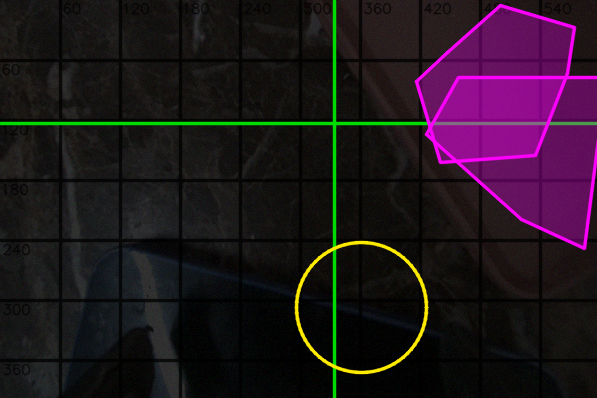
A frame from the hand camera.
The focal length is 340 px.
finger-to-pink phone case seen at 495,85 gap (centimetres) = 9.8
